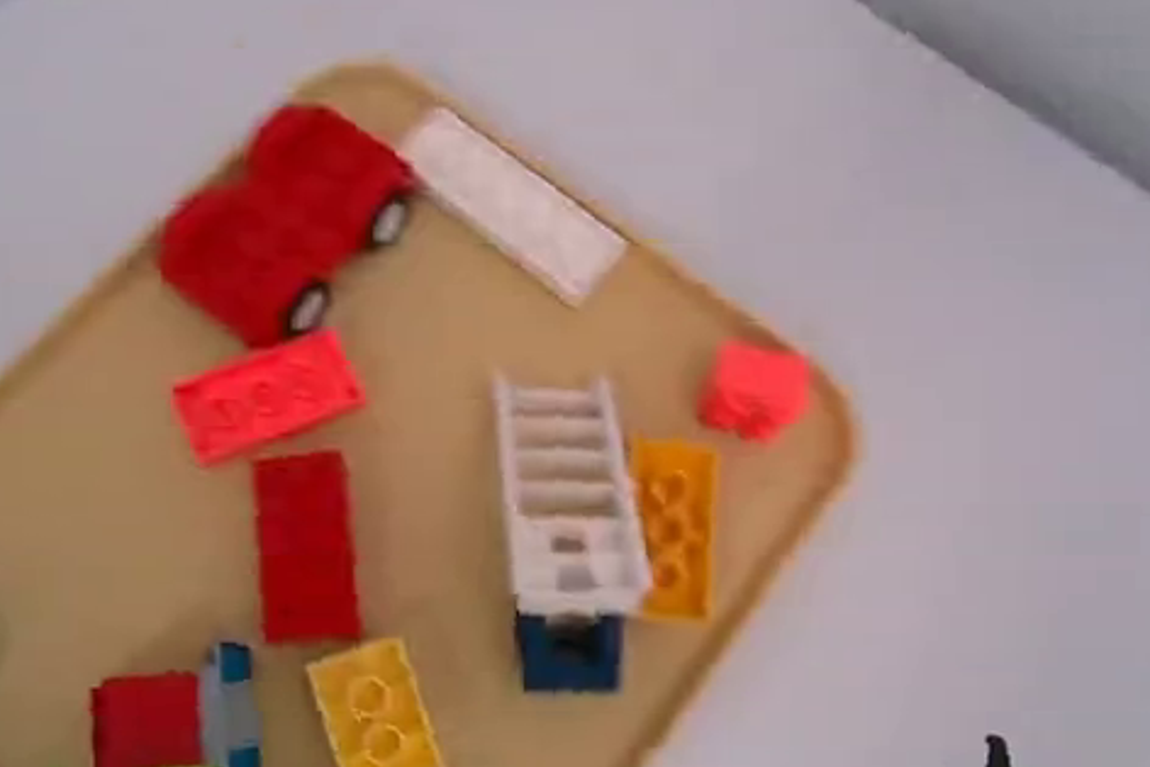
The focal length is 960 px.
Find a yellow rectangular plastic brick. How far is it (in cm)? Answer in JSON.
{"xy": [366, 685], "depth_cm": 31.1}
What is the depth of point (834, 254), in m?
0.399
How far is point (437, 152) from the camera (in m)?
0.380
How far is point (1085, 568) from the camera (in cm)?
36.8
